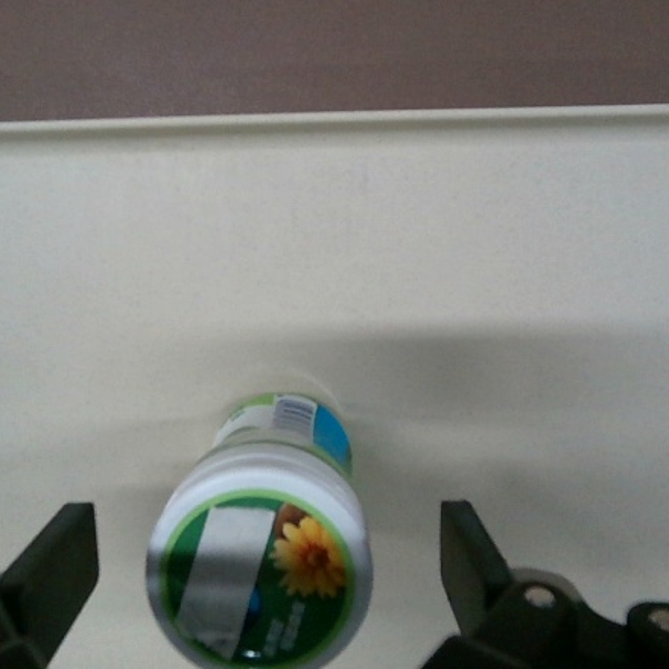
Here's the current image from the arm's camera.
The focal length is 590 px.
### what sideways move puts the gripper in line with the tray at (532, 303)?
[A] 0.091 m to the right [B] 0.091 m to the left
A

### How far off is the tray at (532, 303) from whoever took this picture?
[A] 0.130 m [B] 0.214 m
B

